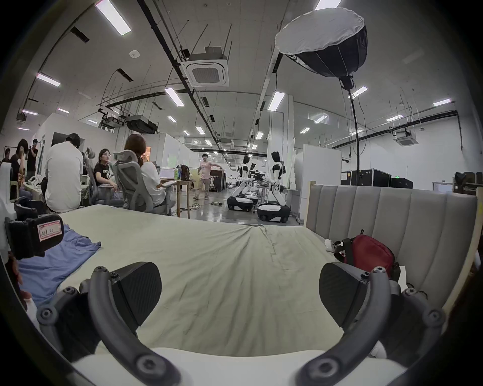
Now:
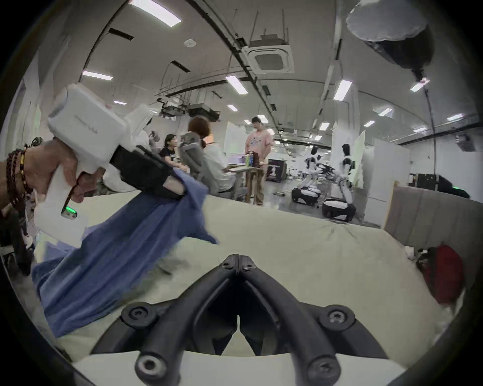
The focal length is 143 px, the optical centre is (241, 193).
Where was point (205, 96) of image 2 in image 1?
[145, 107]
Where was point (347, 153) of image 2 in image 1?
[277, 159]
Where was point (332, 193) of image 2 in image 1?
[268, 197]
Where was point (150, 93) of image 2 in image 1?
[92, 102]
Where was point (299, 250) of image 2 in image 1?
[201, 254]
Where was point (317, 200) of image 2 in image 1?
[253, 206]
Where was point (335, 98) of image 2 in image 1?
[270, 109]
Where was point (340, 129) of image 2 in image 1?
[274, 137]
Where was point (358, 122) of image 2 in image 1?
[292, 130]
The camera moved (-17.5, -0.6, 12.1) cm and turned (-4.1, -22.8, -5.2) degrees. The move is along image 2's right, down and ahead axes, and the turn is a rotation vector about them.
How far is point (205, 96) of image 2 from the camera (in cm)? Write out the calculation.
Match in image 1: (145, 107)
Lens distortion: too large to triangulate
Depth by eye ~ 610.4 cm
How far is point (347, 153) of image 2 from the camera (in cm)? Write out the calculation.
Match in image 1: (277, 159)
Lens distortion: too large to triangulate
Depth by eye ~ 234.6 cm
